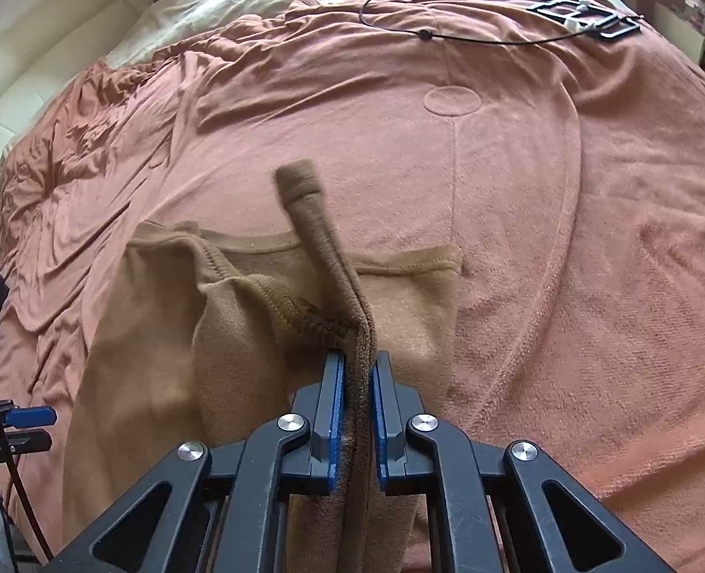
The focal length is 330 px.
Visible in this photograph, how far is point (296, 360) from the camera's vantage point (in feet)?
0.441

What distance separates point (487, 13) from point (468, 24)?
0.044m

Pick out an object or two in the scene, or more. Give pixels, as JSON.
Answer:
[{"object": "black cable", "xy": [426, 34]}, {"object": "bed", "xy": [599, 237]}]

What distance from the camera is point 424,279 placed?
0.161 meters

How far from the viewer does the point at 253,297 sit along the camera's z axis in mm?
141

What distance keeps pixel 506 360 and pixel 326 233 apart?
0.355ft

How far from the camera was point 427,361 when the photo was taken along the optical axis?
13.9cm

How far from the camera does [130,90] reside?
54.3 cm

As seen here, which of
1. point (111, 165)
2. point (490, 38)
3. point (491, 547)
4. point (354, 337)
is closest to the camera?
point (491, 547)

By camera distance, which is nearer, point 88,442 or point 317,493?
point 317,493

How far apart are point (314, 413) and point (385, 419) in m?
0.019

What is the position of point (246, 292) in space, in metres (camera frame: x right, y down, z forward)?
(-0.046, 0.003, 0.144)

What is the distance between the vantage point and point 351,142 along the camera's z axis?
25.6 cm

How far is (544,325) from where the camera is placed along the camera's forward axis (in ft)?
0.520

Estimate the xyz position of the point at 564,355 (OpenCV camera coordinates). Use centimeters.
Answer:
(11.0, 3.7, 15.0)

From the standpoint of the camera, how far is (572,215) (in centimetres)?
18.1

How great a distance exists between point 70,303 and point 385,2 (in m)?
0.548

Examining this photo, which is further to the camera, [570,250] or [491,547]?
[570,250]
